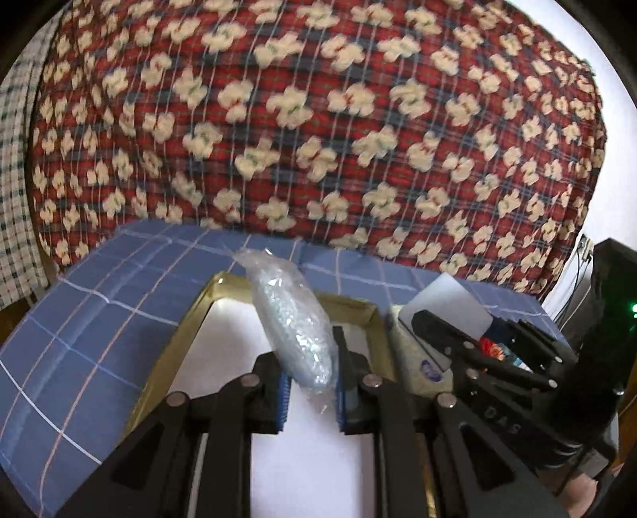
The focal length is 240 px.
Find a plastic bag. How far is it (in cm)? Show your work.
Pixel: (297, 326)
Edge pixels: (260, 250), (330, 392)
Apparent size = √((330 - 260)² + (392 - 250)²) = 158 px
True size ≈ 6.0 cm
Depth = focal length × true size / apparent size = 240 × 6.0 / 158 = 9.1 cm
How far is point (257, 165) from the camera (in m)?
0.385
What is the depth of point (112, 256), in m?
0.312
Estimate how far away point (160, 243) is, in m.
0.379
